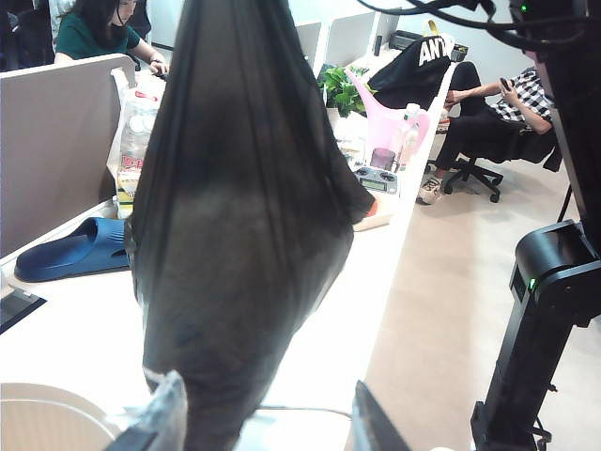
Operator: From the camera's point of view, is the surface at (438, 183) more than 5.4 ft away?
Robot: Yes
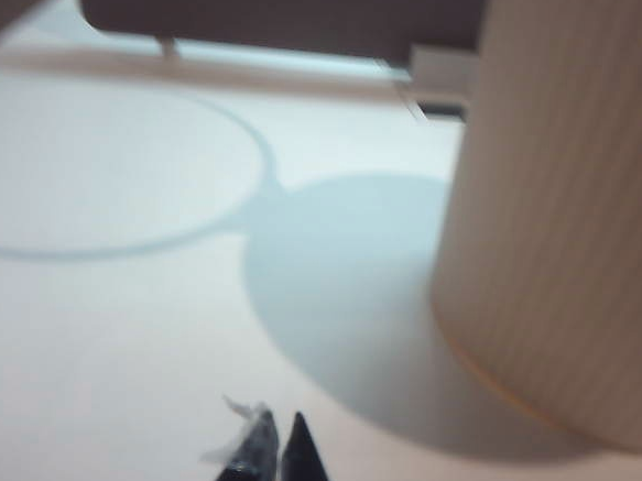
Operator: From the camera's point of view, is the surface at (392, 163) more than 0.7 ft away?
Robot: Yes
